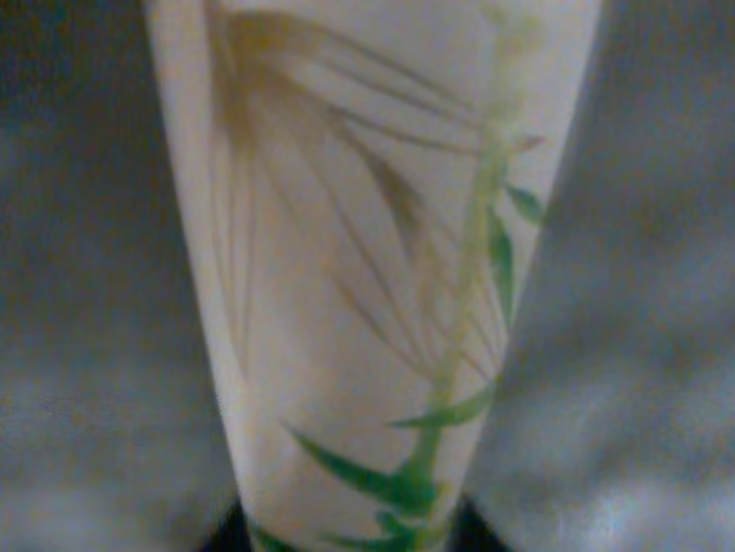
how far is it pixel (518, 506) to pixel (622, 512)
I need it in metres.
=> 0.032 metres.
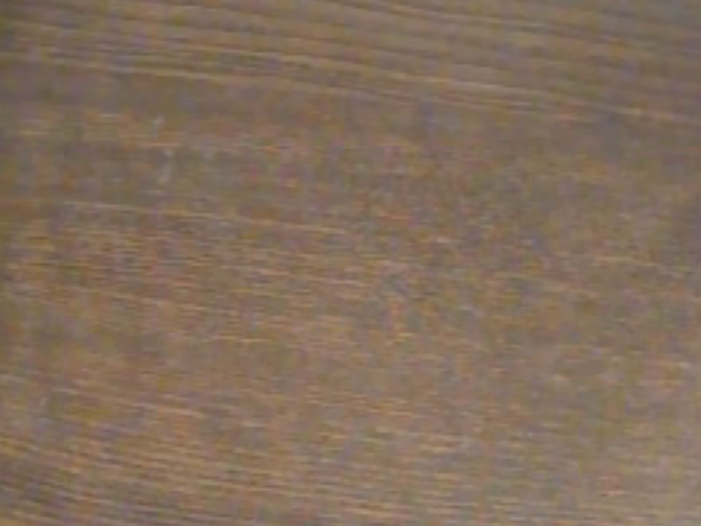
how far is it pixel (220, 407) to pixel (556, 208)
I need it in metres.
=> 0.121 metres.
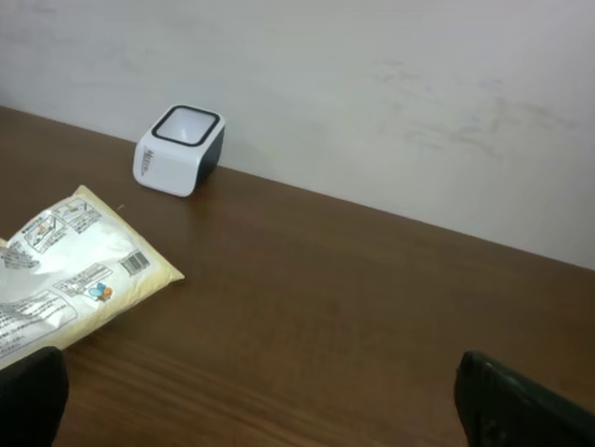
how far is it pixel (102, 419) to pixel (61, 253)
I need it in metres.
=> 0.135 metres.
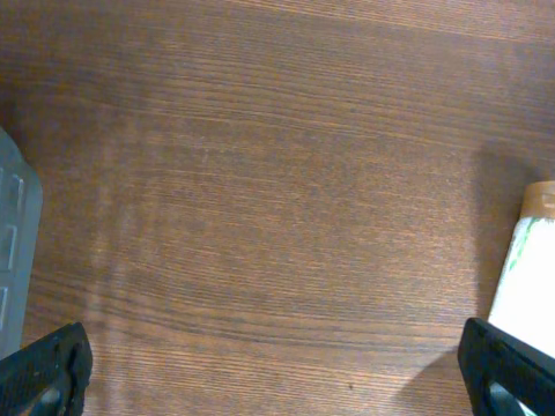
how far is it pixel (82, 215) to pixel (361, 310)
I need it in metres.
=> 0.221 metres.
